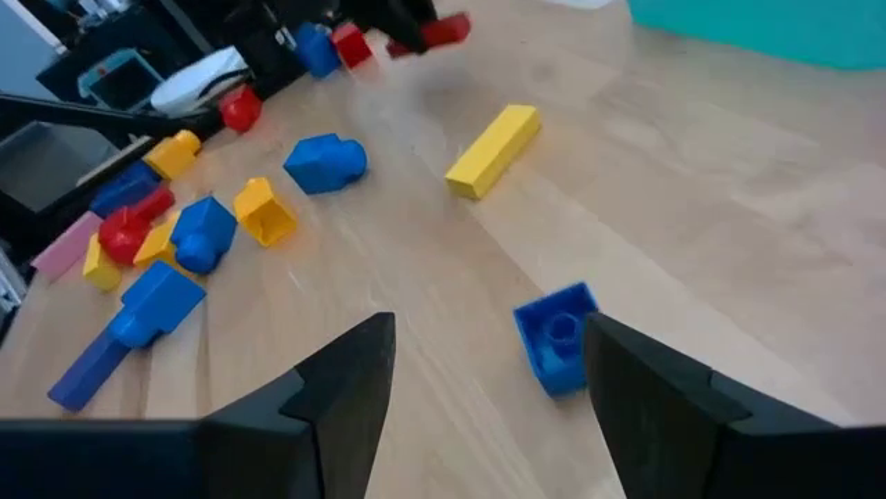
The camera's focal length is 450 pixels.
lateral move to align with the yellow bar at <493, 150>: Right: 0.7 in
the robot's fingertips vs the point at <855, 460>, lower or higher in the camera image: Higher
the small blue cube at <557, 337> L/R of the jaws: Right
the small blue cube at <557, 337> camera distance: 7.0 in
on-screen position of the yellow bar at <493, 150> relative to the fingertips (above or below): Above
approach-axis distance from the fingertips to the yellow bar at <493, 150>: 7.2 in
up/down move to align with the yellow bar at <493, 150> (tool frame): Up: 0.7 in
